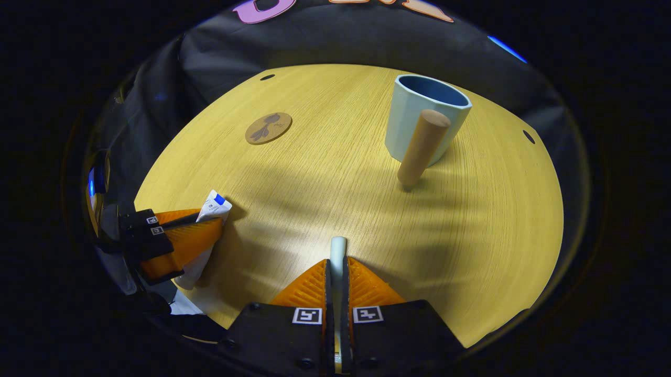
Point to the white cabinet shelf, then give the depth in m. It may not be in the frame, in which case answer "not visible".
not visible
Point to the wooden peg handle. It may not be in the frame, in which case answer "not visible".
(423,147)
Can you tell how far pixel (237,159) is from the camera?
0.219 metres
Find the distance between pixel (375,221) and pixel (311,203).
0.069 metres
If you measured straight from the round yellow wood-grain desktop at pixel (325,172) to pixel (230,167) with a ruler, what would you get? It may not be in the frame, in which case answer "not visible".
0.149 metres
